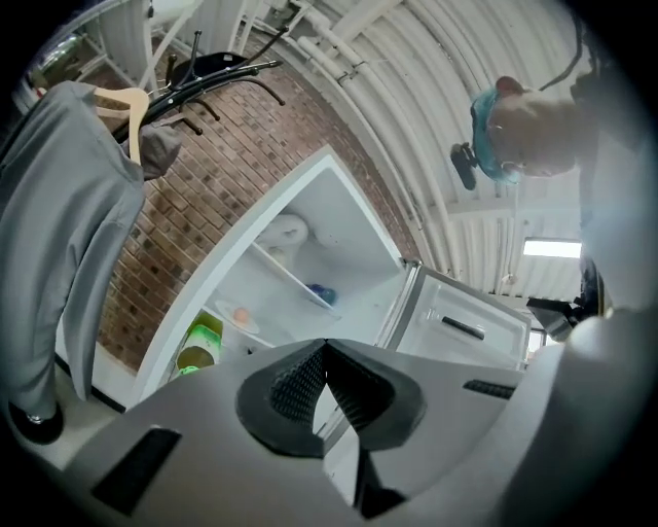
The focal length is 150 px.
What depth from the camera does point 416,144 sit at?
94.4cm

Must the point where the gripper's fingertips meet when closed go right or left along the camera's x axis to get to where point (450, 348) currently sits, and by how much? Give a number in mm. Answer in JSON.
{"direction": "right", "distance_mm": 344}

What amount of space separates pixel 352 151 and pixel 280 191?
3.775 feet

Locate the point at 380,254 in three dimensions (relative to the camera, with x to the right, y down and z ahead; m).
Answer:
(0.181, -0.029, 0.502)

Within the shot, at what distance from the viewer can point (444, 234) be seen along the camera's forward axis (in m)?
1.541

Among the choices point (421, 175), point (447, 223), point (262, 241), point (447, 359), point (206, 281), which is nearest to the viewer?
point (206, 281)

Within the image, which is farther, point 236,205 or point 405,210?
point 405,210

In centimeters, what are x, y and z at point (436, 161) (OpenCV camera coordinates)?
(101.7, -95.0, 110.8)

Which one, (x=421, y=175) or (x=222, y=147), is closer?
(x=222, y=147)

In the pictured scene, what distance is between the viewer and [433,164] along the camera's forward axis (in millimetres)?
1149

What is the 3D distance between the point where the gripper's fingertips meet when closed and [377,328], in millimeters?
407

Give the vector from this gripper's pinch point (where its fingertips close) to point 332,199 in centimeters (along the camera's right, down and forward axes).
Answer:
(0.8, -22.9, 29.6)

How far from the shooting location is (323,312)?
0.669 m

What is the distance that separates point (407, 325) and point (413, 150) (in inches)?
52.59

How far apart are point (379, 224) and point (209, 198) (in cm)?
74.3

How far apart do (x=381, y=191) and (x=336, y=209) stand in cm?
111.4

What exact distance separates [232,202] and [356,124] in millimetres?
1147

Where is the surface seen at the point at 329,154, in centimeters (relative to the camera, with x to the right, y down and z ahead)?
(0.7, -24.9, 31.4)

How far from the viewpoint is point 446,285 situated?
41.9cm

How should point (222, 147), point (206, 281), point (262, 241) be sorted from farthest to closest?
point (222, 147)
point (262, 241)
point (206, 281)

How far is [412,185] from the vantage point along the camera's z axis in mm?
1234

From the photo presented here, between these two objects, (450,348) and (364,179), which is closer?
(450,348)

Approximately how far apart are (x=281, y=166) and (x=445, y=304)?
3.248 ft

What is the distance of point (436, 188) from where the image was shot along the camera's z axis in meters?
1.189

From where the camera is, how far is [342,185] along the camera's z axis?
13.87 inches

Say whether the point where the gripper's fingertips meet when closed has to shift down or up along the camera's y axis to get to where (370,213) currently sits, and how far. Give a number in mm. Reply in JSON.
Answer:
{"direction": "up", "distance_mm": 187}

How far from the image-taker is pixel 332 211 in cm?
44.7
